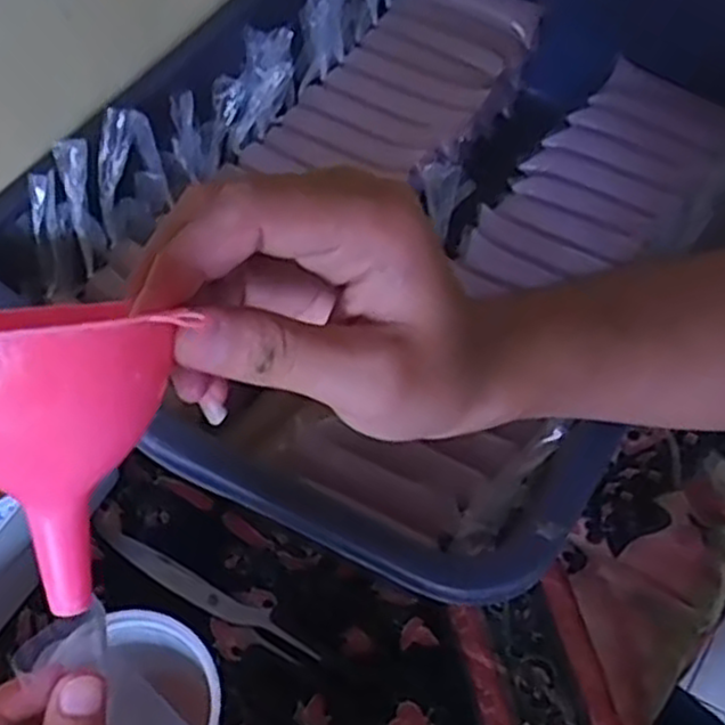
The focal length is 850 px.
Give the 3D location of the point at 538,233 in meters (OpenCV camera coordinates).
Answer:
(0.114, -0.083, 0.575)

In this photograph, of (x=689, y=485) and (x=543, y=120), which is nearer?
(x=689, y=485)

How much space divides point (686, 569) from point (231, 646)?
0.274m

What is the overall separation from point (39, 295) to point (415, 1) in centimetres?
39.5

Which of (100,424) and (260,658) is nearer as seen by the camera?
(100,424)

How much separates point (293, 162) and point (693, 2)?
0.279 meters

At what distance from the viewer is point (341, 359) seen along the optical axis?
230mm

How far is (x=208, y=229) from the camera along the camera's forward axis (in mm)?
214

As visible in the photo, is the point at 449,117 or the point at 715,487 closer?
the point at 715,487

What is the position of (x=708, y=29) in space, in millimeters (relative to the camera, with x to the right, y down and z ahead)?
(226, -218, 601)

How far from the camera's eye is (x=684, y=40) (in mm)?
615

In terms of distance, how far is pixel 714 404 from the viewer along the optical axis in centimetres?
37.5

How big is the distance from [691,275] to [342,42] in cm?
38.9

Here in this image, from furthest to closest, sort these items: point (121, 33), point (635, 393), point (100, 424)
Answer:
1. point (121, 33)
2. point (635, 393)
3. point (100, 424)

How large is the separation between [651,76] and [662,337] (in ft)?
1.255

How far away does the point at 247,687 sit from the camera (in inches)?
18.37

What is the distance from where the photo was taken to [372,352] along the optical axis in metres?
0.233

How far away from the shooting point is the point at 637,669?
474mm

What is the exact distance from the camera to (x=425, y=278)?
0.786ft

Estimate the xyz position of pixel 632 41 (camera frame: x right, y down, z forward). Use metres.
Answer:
(0.193, -0.230, 0.652)

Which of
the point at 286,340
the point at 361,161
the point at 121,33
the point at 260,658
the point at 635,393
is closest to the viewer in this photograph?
the point at 286,340

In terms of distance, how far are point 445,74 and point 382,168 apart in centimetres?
9.8

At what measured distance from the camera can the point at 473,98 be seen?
648mm
